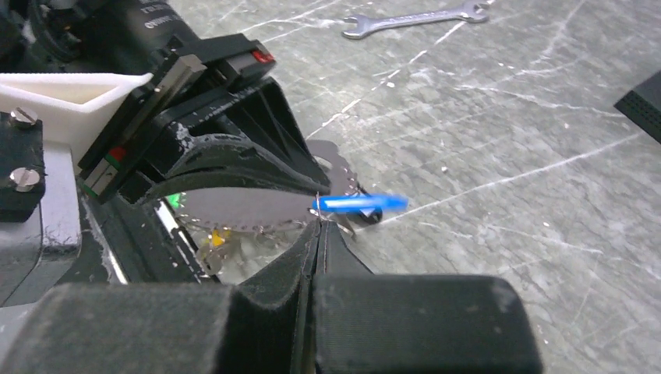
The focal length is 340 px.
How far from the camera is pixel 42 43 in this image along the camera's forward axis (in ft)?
0.462

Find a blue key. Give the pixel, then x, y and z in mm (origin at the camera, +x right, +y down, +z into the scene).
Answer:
[361, 202], at (12, 9, 168)

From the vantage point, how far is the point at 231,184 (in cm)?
18.3

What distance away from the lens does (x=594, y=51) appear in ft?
1.188

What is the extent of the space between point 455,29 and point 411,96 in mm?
107

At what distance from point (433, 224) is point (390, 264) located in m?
0.053

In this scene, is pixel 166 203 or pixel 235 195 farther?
pixel 166 203

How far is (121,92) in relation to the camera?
114 mm

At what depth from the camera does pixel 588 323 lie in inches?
10.31

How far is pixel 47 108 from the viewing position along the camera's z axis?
9.8 centimetres

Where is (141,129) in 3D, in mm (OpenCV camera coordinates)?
(-75, -21, 129)

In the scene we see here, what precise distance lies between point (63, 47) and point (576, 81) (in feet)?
1.388

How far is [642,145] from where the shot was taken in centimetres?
31.6

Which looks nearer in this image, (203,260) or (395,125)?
(203,260)

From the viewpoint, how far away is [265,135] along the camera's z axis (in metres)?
0.195

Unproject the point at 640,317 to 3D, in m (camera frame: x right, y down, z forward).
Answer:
(0.237, 0.103, 0.261)

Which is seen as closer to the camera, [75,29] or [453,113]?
[75,29]

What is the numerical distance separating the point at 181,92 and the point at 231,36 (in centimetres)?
5.7
